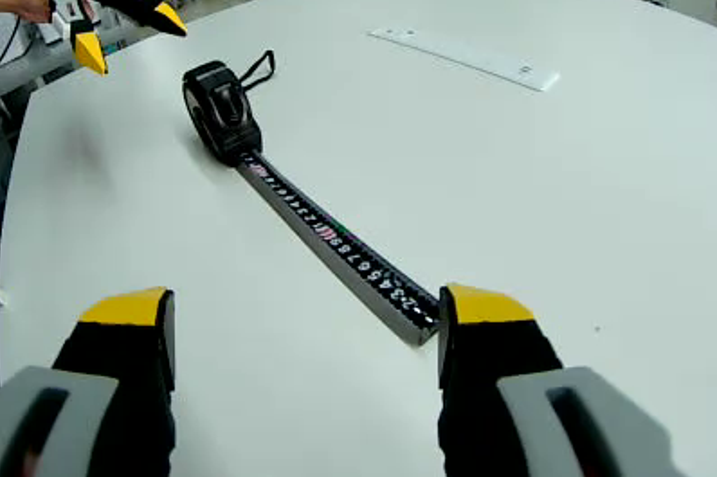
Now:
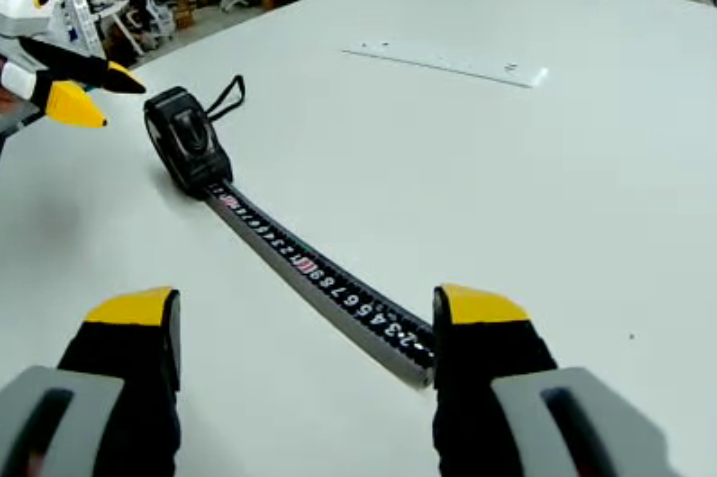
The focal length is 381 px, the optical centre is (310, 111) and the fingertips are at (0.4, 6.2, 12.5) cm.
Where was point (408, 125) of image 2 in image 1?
[426, 114]
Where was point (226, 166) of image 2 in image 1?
[257, 137]
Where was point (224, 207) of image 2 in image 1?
[254, 175]
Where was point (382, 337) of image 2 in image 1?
[388, 300]
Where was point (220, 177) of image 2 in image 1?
[251, 147]
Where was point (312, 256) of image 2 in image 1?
[332, 225]
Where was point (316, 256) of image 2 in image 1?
[335, 225]
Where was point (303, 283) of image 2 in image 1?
[323, 248]
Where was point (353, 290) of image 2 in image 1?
[366, 258]
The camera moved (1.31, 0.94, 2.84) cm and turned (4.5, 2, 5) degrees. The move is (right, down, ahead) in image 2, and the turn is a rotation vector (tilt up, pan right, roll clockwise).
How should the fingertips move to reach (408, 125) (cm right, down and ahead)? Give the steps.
Same point in image 1: (426, 114)
Lens distortion: small
Without the rotation = (426, 114) rotated by (-4.5, -2, -5) degrees = (413, 134)
Disparity in y = 134 - 125 = 9 px, too small to triangulate
Depth by eye ≈ 34.5 cm
Right of the camera ≈ 9.1 cm
Down from the camera ≈ 1.2 cm
From the fingertips = (right, down, depth) - fingertips = (9.1, 1.2, 34.5) - (0.4, 6.2, 12.5) = (8.7, -5.0, 22.0) cm
Between the fingers? no
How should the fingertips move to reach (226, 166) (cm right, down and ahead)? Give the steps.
Same point in image 1: (257, 137)
Lens distortion: too large to triangulate
Depth by eye ≈ 31.3 cm
Right of the camera ≈ -7.1 cm
Down from the camera ≈ 4.6 cm
From the fingertips = (right, down, depth) - fingertips = (-7.1, 4.6, 31.3) - (0.4, 6.2, 12.5) = (-7.5, -1.6, 18.8) cm
Between the fingers? no
